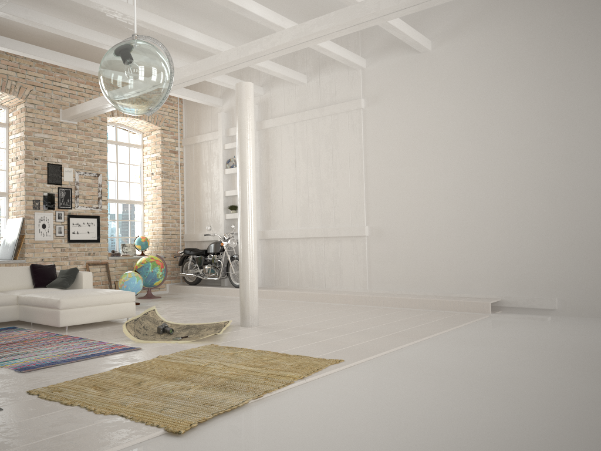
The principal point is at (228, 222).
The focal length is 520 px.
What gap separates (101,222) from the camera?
1055 cm

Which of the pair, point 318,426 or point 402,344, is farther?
point 402,344

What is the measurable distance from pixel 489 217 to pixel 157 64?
20.5ft

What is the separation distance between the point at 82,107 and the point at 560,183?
7720 millimetres

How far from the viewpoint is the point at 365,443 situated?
271cm

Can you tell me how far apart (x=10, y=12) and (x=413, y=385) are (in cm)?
650

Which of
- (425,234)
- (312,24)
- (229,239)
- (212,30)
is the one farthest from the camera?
(229,239)

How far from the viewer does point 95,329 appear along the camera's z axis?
6575mm

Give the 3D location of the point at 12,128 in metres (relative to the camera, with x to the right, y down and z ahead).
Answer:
(-4.03, -1.75, 9.77)

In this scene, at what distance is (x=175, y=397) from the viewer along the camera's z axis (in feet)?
11.5

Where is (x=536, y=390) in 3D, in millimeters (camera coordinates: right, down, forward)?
(2123, 1154, 3610)

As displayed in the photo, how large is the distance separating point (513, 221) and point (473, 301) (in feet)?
4.36

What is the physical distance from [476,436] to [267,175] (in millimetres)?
8135

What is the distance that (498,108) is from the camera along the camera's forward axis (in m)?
7.73

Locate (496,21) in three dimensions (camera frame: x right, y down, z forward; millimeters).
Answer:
(3981, -2991, 7776)

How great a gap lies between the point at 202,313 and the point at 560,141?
559 cm

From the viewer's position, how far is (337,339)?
5595mm

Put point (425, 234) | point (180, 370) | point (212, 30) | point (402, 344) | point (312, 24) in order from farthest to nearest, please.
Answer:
point (212, 30) > point (425, 234) > point (312, 24) > point (402, 344) > point (180, 370)

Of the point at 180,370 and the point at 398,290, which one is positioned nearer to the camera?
the point at 180,370

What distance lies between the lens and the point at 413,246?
8.56 metres

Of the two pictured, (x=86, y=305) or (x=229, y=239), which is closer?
(x=86, y=305)

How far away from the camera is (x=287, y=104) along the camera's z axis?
10.3 metres

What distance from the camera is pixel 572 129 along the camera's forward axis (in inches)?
280
